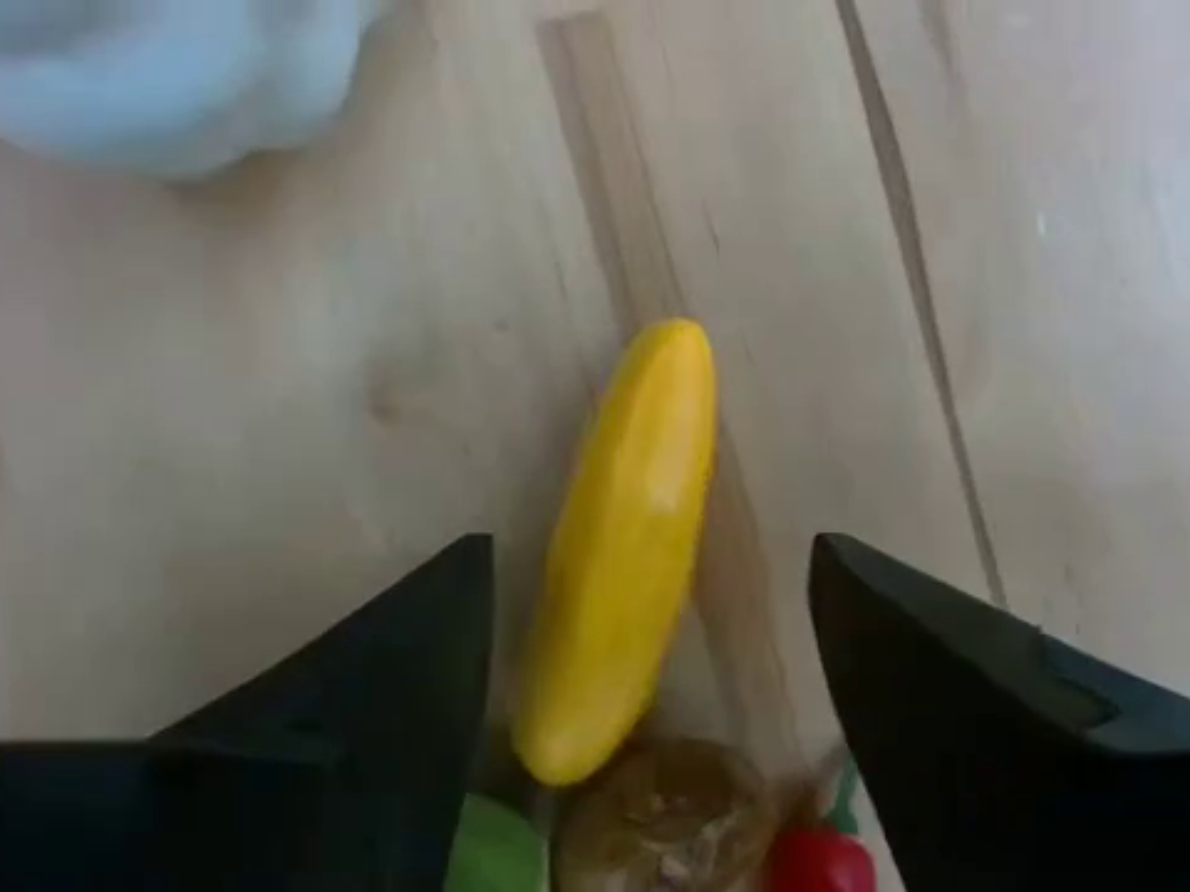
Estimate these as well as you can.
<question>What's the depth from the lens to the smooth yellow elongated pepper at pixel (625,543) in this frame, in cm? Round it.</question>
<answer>Depth: 10 centimeters.</answer>
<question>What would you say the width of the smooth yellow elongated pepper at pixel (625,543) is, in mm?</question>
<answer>Best guess: 18 millimeters.</answer>
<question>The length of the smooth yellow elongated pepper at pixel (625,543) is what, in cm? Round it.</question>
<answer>It comes to about 6 centimeters.</answer>
